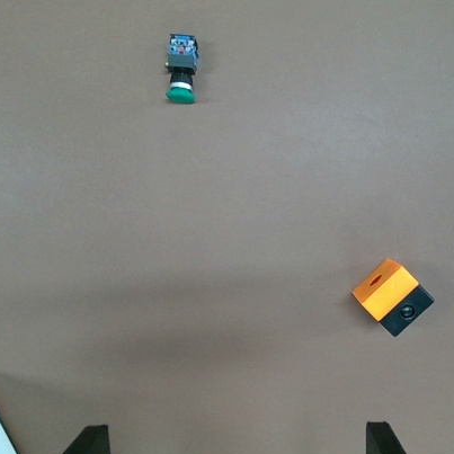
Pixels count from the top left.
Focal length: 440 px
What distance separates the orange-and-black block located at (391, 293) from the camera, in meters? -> Its depth is about 0.565 meters.
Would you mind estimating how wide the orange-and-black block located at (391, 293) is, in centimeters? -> 8.8 centimeters, roughly.
